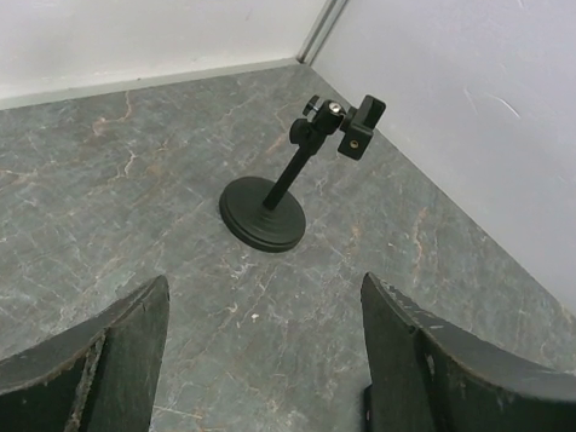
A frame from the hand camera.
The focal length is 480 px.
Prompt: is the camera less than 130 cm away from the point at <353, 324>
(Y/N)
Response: Y.

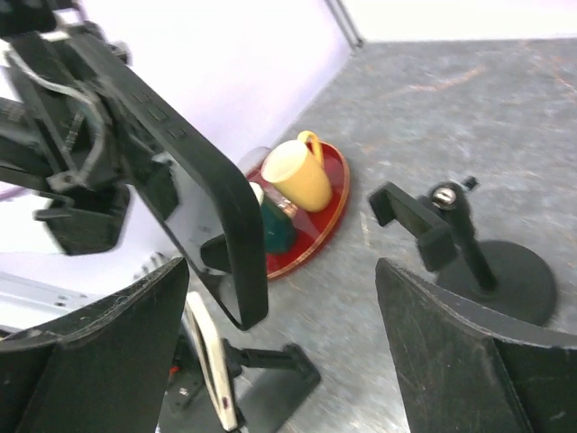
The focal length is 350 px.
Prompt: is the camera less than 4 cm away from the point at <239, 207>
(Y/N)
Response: N.

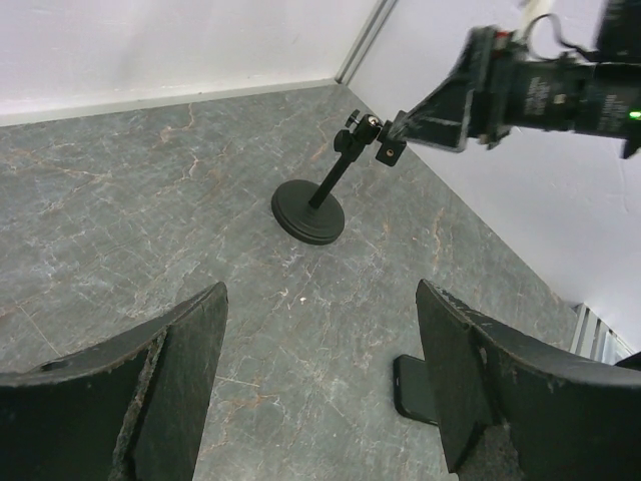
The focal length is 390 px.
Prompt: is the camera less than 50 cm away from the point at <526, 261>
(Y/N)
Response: N.

